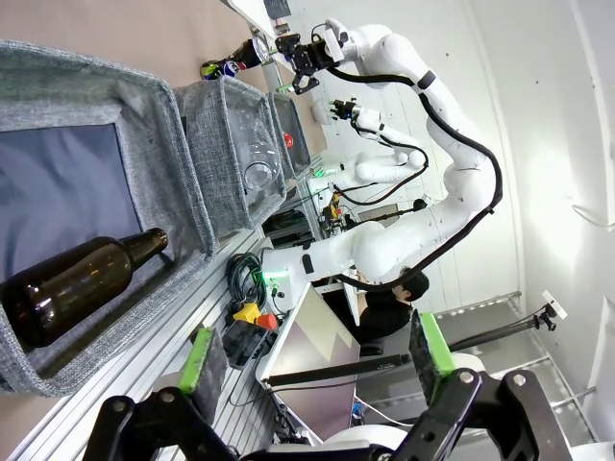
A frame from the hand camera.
(1) Which is closer to the camera if you compare the point at (575,227) and the point at (58,294)? Reply in plain English.
Solution: Closer: the point at (58,294)
(2) How far does the camera sit from the point at (595,327)? Reply in plain English.
Solution: The camera is 1.8 meters from the point at (595,327).
(3) Which is closer to the camera if you compare the point at (106,297) and the point at (578,344)? Reply in plain English.
Solution: The point at (106,297) is closest.
(4) What depth does the camera see the point at (587,114) at? Reply in plain English.
Solution: 1.5 meters, roughly.
(5) Give the depth of the point at (56,50) relative to the camera. Reply in plain English.
Solution: About 0.2 meters.
